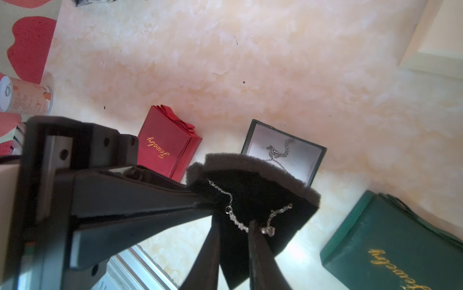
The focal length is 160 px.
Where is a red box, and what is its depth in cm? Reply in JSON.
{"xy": [169, 141], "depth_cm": 21.8}
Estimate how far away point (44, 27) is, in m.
0.439
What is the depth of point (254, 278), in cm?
6.8
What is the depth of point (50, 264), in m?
0.067
